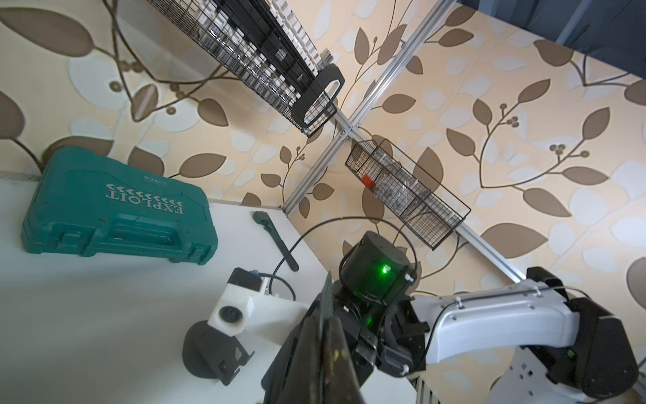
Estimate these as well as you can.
Input: quick check: the point at column 539, row 351 or the point at column 104, row 119 closer to cam?
Output: point at column 539, row 351
Input: quick check: the point at column 403, row 357 or the point at column 510, row 173 closer to cam?
Output: point at column 403, row 357
Input: quick check: the point at column 85, row 354 or the point at column 395, row 148 closer to cam?
Output: point at column 85, row 354
Input: If I'm looking through this camera, how far away is the point at column 313, row 271? In cm, please.
Output: 73.3
